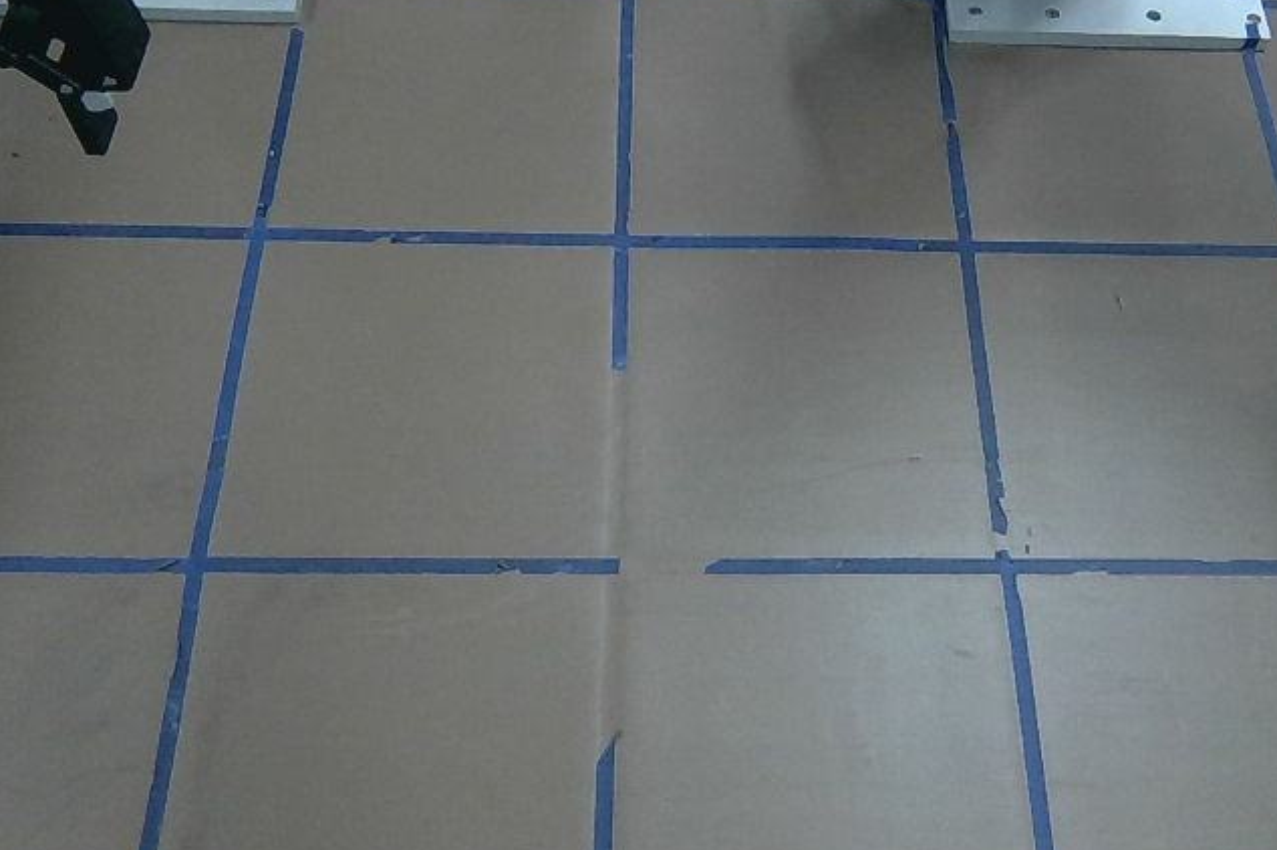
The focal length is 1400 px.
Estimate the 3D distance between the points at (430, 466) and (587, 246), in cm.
18.9
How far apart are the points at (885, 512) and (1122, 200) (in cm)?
30.9
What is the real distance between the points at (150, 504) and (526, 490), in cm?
22.9
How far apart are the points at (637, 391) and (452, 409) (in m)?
0.119
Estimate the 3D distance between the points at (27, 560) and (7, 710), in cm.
8.9
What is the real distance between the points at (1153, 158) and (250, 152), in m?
0.653
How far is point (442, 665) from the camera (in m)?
0.819
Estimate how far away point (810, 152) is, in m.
1.019
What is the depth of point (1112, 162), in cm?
103.0
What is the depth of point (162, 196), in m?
0.975
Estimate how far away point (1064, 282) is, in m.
0.971
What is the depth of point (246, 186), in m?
0.980
